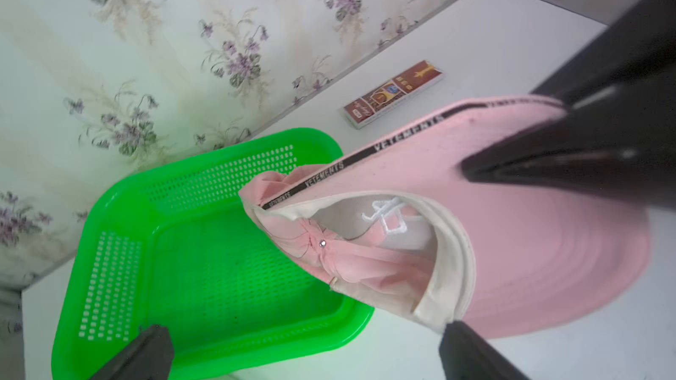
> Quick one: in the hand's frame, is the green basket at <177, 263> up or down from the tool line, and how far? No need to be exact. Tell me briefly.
Move 231 millimetres down.
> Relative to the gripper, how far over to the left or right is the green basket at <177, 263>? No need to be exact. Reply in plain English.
Roughly 202 millimetres to the left for the green basket at <177, 263>.
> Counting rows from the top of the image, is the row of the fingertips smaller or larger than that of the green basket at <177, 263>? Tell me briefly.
The row number is larger for the fingertips.
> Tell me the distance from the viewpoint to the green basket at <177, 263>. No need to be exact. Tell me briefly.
Maybe 448 millimetres.
